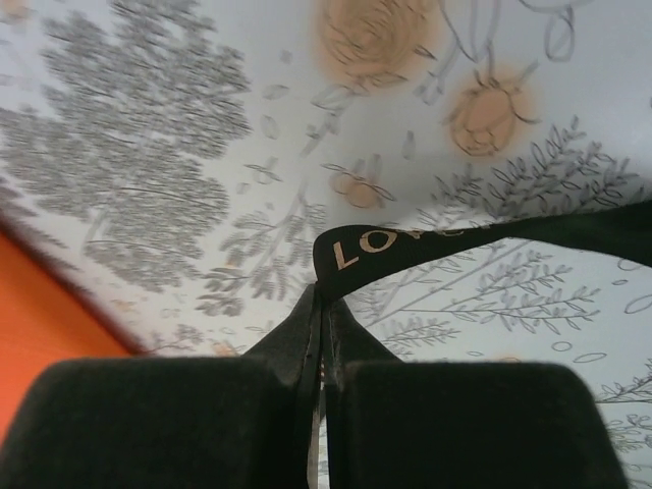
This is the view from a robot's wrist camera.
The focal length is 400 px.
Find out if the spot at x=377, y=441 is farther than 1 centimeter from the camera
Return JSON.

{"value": true}

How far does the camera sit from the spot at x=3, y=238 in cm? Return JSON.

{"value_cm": 21.8}

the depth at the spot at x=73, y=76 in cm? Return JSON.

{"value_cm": 14.1}

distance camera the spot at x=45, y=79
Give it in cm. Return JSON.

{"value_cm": 14.5}

